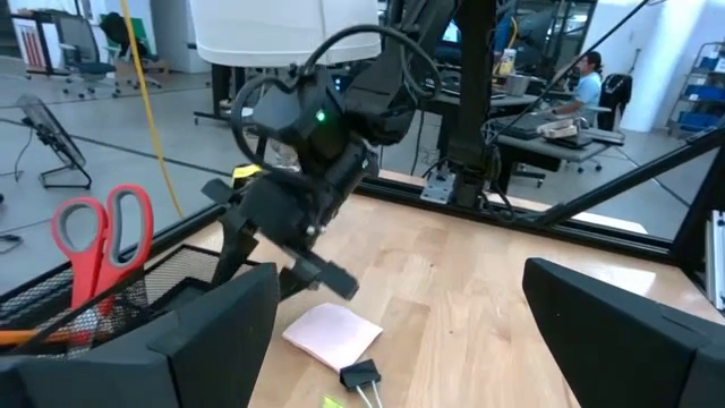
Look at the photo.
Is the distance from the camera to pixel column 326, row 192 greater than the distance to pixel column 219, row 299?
Yep.
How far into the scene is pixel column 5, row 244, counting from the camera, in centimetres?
About 183.7 cm.
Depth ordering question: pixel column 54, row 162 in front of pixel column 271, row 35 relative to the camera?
Nope.
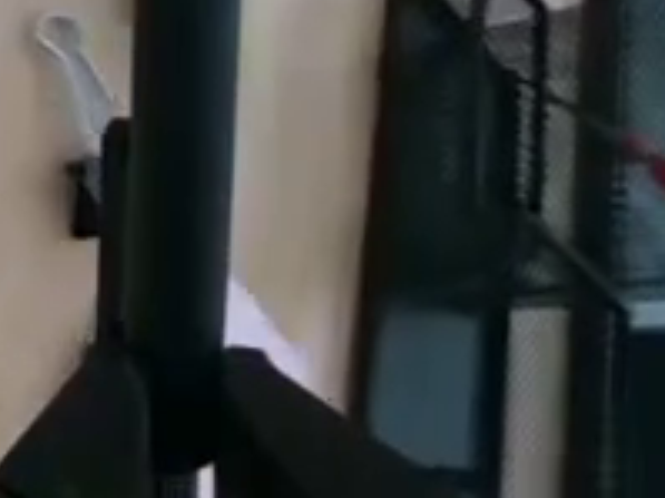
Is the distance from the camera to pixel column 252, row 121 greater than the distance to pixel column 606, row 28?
Nope.
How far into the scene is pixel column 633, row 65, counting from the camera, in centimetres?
About 41.3 cm.
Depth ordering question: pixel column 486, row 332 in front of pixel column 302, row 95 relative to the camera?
Nope.
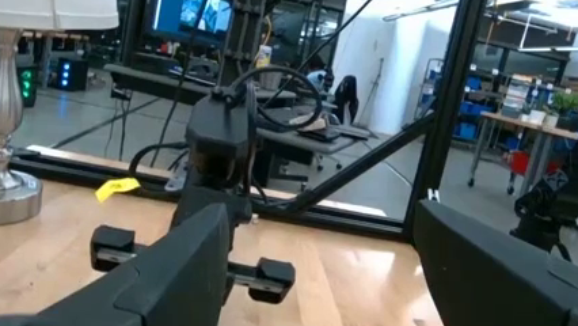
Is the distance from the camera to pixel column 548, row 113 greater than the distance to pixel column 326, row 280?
Yep.
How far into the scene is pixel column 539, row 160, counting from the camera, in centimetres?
About 402.9 cm.
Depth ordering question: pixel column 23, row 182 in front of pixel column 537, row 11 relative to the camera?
Yep.
